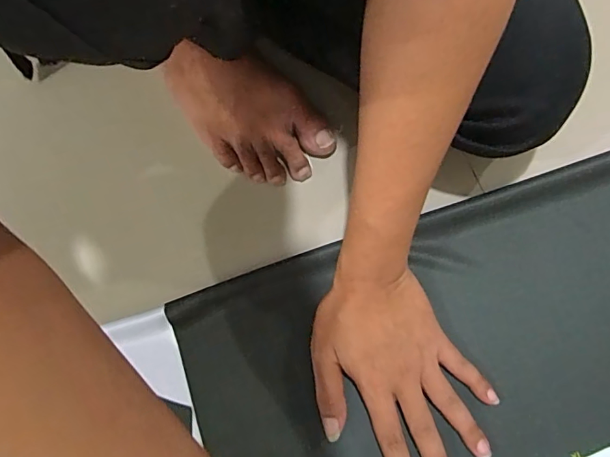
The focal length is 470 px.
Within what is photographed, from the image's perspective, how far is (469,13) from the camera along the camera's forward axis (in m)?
0.248

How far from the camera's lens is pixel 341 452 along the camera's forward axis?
0.381m

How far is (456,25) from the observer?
0.253 m

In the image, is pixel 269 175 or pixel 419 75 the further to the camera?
pixel 269 175

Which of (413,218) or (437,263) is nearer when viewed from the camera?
(413,218)

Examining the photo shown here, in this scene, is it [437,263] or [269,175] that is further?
[269,175]

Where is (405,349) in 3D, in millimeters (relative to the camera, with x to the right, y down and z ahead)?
(84, 99, 369)

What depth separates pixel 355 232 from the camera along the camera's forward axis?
14.08 inches

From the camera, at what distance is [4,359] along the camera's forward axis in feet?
0.827

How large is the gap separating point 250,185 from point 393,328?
7.86 inches

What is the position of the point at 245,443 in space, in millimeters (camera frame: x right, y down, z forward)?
(-48, 180, 391)

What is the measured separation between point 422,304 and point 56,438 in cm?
26.7

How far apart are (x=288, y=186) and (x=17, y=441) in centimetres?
29.2

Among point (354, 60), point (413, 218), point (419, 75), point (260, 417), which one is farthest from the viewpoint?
point (354, 60)

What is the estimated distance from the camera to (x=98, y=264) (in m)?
0.457

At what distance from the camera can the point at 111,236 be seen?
46.7cm

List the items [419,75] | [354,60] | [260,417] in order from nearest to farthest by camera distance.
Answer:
[419,75] < [260,417] < [354,60]

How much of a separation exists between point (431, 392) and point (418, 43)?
266 mm

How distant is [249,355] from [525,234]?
28.0 centimetres

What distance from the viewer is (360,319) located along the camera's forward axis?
0.372m

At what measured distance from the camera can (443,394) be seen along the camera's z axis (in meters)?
0.366

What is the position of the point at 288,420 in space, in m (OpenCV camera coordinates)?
(-0.013, 0.166, 0.398)

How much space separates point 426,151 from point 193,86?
10.02 inches
